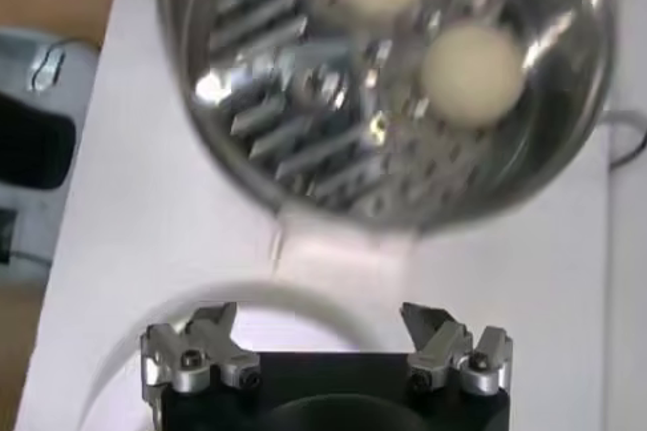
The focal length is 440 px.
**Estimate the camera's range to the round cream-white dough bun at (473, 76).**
30.7 centimeters

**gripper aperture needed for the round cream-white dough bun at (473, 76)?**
7.1 centimeters

